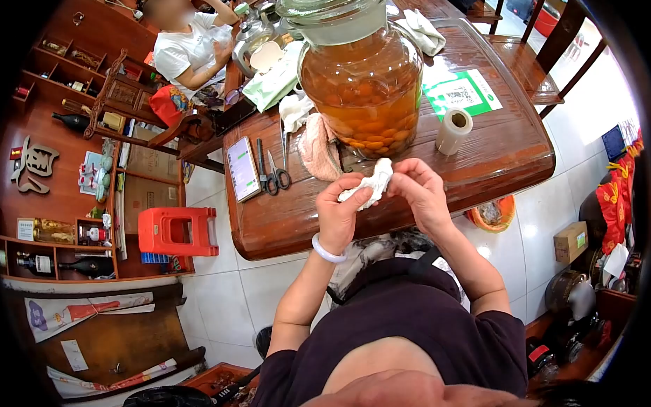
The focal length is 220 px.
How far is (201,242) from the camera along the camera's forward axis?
1226 mm

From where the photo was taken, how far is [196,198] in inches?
58.79

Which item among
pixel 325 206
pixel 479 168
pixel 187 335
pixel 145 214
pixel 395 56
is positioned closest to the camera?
pixel 395 56

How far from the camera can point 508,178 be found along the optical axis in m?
0.319

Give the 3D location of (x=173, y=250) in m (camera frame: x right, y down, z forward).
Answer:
(-0.919, 0.286, 1.047)

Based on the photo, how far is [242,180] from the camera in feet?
1.627

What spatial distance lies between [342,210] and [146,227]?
1234mm

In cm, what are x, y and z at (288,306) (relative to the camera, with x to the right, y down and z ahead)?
(-6.7, 18.6, 35.4)

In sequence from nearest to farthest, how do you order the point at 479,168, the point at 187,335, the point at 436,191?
the point at 436,191 → the point at 479,168 → the point at 187,335

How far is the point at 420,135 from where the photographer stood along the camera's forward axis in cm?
39.0

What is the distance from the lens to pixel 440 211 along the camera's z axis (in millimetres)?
254

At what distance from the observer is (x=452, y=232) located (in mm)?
261

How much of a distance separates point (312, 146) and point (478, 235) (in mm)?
983

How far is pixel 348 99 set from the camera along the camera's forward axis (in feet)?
0.846

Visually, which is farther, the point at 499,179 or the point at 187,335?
the point at 187,335

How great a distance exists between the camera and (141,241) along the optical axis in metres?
0.933

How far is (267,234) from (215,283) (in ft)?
3.728

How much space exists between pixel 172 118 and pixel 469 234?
1.682m

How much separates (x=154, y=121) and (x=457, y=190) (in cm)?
138.3

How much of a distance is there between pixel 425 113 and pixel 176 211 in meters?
1.320

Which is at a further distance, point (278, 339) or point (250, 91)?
point (250, 91)

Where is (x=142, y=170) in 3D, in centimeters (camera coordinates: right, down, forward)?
(-134.2, -24.5, 113.9)

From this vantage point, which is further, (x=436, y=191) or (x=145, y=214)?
(x=145, y=214)
